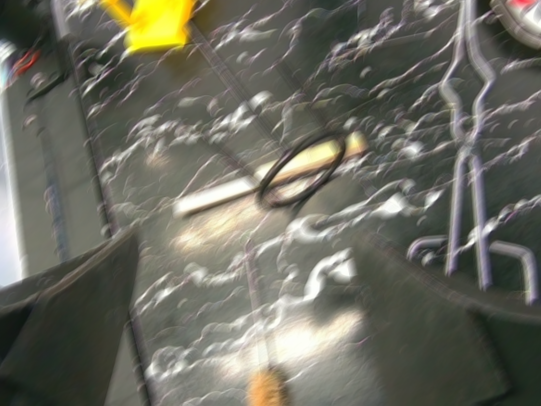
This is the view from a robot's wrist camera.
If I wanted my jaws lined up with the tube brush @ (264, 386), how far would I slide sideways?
0.5 in to the right.
